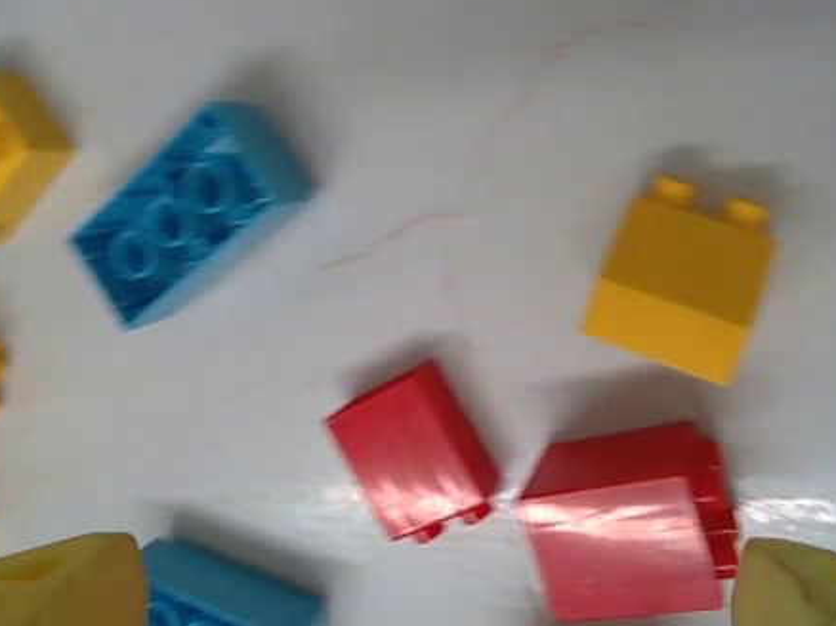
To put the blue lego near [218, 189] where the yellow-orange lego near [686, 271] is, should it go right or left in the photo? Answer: right
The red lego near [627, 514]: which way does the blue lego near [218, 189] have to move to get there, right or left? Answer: right
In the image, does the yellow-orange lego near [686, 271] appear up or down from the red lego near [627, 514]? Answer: up
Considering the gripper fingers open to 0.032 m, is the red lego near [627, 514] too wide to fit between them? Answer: yes
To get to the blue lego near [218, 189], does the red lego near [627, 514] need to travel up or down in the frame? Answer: up
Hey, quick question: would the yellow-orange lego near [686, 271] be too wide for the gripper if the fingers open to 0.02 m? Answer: yes
